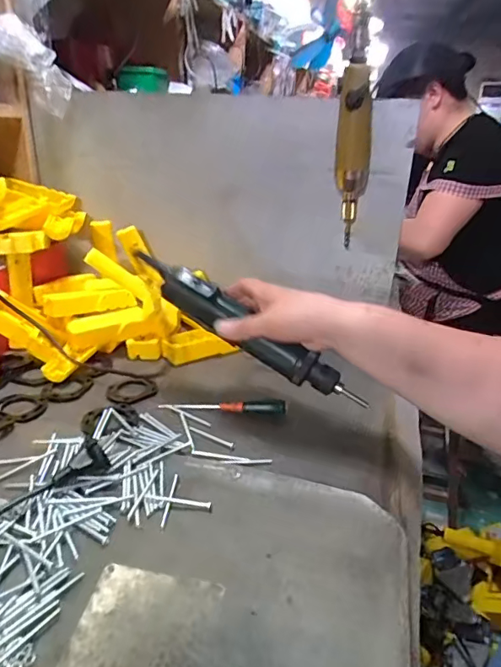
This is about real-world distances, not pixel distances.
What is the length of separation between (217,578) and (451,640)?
2.734 ft

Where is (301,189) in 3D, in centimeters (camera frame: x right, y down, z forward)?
(7.1, -19.9, 66.9)

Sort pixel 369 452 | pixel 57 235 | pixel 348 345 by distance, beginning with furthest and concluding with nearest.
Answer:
pixel 57 235 > pixel 369 452 > pixel 348 345

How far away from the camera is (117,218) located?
2.485 feet

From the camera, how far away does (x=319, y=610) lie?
1.078ft

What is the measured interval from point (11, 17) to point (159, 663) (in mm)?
777

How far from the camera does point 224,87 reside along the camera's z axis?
67.41 inches

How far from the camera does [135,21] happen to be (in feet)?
3.88

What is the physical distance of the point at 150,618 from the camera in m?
0.31

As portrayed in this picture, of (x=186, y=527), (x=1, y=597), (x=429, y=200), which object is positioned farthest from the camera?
(x=429, y=200)

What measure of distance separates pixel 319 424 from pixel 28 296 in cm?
43.2

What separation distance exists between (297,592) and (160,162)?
0.56 metres

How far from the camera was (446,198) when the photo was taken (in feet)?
3.52

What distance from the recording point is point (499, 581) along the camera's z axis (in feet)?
3.34

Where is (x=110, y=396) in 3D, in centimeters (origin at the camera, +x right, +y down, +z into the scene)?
(-16.1, 7.2, 55.8)

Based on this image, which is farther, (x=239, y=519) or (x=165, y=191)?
(x=165, y=191)

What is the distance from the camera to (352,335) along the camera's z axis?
17.19 inches

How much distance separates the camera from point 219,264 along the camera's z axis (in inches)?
28.97

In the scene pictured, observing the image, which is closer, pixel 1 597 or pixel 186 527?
pixel 1 597

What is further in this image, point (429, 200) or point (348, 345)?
point (429, 200)

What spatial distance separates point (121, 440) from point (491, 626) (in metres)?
0.85

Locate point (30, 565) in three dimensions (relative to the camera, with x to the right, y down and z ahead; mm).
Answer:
(-157, 166, 345)

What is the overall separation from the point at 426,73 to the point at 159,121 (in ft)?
3.05
